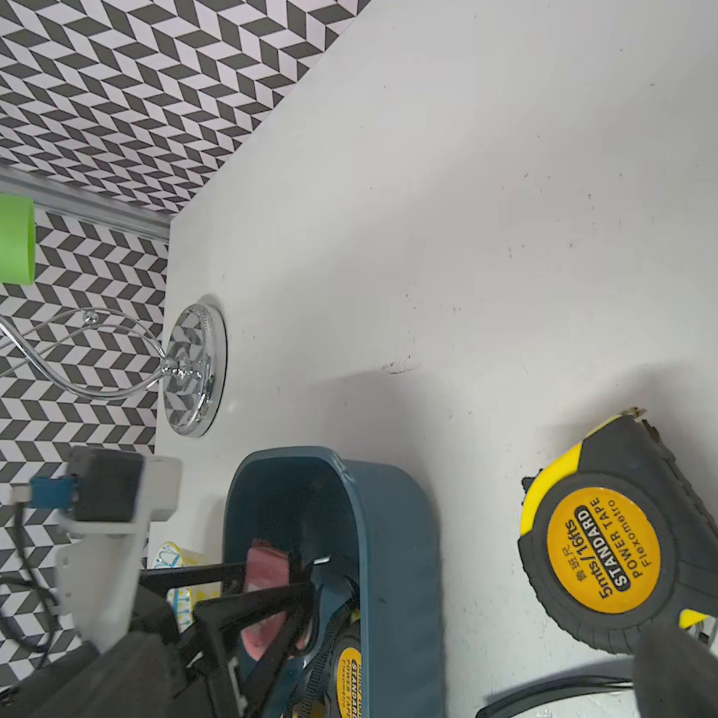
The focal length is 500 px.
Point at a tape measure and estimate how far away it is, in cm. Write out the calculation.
Position in the image: (627, 559)
Edge pixels: (539, 599), (699, 500)
Apparent span = sqrt((699 - 539)^2 + (599 - 500)^2) = 188 px
Physical span: about 6.6 cm
Distance from the camera = focal length * physical span / apparent span = 500 * 6.6 / 188 = 17.6 cm
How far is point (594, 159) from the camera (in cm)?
23.9
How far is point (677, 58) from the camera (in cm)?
21.5
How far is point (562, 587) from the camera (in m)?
0.190
